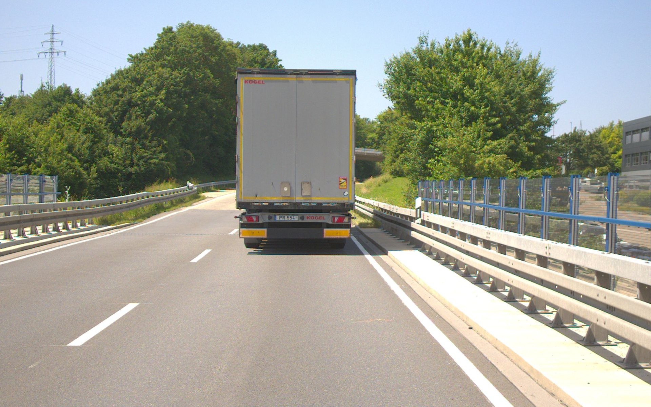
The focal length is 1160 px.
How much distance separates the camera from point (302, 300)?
1538 centimetres

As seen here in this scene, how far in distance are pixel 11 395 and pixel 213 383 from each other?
1.51 metres

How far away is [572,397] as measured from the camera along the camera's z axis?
26.4ft

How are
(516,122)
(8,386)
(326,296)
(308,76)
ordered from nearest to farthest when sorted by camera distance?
(8,386) < (326,296) < (308,76) < (516,122)

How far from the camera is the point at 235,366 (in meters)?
9.58

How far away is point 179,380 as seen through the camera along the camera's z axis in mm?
9018

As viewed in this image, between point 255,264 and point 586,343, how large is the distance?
12.0 meters

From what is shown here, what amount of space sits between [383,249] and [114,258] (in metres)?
6.53

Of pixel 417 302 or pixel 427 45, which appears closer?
pixel 417 302

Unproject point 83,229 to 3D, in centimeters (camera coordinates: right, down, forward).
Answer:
(-693, 87, 3363)

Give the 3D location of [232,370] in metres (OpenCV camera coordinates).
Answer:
(-0.73, 1.37, 9.37)

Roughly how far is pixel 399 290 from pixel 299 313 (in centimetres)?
340

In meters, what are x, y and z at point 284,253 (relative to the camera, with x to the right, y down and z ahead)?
(-0.84, 1.16, 25.04)

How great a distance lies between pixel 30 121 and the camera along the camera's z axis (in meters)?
78.3

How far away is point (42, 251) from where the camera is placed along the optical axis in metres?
24.6

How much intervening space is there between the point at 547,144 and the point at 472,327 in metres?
44.0

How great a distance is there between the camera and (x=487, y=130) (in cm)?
5293

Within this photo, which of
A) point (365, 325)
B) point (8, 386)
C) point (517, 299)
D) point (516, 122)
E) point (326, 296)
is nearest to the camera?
point (8, 386)

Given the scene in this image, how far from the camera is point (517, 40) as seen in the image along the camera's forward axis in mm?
58133

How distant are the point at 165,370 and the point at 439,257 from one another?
44.9 ft

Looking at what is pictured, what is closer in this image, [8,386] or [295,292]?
[8,386]

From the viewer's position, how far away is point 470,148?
51024 millimetres
